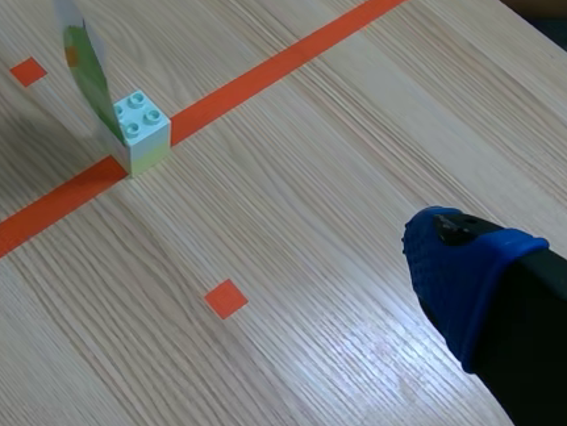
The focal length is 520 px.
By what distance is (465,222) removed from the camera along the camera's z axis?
9.9 cm

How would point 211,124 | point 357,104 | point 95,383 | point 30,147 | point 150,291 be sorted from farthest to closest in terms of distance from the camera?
point 357,104
point 211,124
point 30,147
point 150,291
point 95,383

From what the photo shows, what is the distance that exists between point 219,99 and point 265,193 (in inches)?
3.32

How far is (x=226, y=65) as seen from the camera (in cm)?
39.8

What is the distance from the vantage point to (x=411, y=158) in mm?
395

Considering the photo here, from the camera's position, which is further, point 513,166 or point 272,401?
point 513,166

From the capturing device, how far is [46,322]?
0.937 feet

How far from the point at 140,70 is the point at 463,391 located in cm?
31.2

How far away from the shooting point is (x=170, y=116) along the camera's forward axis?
1.199 feet

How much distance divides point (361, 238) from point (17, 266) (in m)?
0.220

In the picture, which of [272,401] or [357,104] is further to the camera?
[357,104]

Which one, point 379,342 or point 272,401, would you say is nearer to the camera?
point 272,401

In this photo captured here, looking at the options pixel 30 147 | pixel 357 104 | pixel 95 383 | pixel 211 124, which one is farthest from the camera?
pixel 357 104

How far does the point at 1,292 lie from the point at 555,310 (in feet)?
0.965

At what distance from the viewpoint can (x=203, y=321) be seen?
0.306m

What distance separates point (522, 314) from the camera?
84mm

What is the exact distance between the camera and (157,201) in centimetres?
33.4

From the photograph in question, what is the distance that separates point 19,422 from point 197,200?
16.6 centimetres

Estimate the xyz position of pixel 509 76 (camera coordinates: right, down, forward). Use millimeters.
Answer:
(196, -118, 459)

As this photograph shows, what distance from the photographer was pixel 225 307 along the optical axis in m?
0.314

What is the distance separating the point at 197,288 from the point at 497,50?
1.138 feet

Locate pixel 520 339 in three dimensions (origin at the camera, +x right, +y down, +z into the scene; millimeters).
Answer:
(38, 20, 85)

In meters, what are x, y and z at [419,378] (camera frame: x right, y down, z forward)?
(0.083, 0.101, 0.321)
